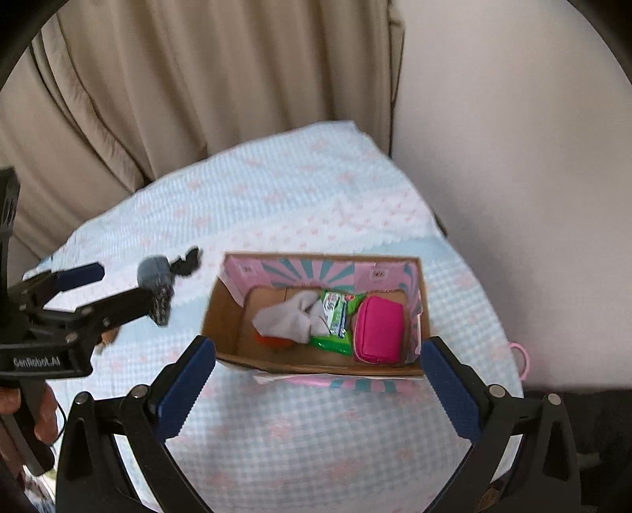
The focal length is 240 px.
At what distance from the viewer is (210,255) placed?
543 mm

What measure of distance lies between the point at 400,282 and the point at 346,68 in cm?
81.0

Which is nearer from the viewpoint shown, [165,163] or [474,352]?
[474,352]

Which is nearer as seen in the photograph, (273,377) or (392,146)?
(273,377)

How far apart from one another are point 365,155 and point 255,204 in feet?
1.17

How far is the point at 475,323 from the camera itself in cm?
37.7

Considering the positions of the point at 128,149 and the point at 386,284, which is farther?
the point at 128,149

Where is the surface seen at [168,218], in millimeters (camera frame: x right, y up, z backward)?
(-457, 152, -638)

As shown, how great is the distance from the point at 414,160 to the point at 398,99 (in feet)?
0.86

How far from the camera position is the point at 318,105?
77.9cm

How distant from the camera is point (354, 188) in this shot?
1.947 ft

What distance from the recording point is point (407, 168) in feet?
2.74

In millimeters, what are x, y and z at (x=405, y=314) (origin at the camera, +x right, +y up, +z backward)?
(152, -79, -392)

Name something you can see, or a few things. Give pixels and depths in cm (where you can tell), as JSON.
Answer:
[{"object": "pink pouch", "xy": [379, 330], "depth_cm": 35.1}, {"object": "green wipes pack", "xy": [336, 320], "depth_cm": 38.0}, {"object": "cardboard box", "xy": [221, 308], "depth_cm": 38.0}, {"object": "pink ring", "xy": [523, 352]}, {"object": "white cloth", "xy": [292, 316], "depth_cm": 36.2}, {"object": "grey rolled sock", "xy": [156, 272], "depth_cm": 48.3}]

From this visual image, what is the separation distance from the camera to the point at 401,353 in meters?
0.35

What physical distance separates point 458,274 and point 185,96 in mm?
1018

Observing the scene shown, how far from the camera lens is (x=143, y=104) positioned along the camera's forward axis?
1.733 feet

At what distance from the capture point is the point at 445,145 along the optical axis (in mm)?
589
